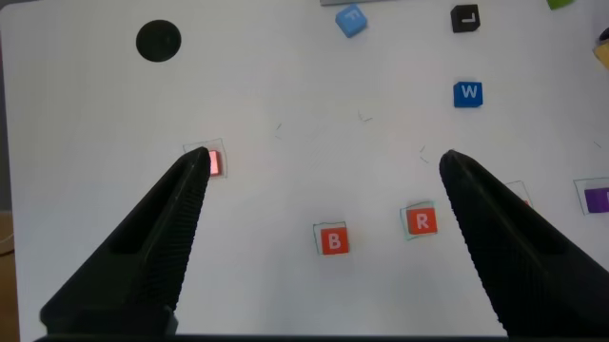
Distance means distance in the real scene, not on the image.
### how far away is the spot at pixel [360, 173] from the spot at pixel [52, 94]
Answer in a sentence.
Between the spot at pixel [52, 94] and the spot at pixel [360, 173], the distance is 0.405 meters.

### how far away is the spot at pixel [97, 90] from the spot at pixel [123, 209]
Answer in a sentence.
Between the spot at pixel [123, 209] and the spot at pixel [97, 90], the distance is 0.157 meters.

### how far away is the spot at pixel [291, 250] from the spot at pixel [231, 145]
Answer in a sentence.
Between the spot at pixel [231, 145] and the spot at pixel [291, 250], the distance is 0.149 meters.

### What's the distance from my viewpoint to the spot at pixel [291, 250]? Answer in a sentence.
As far as I can tell, the spot at pixel [291, 250] is 0.372 meters from the camera.

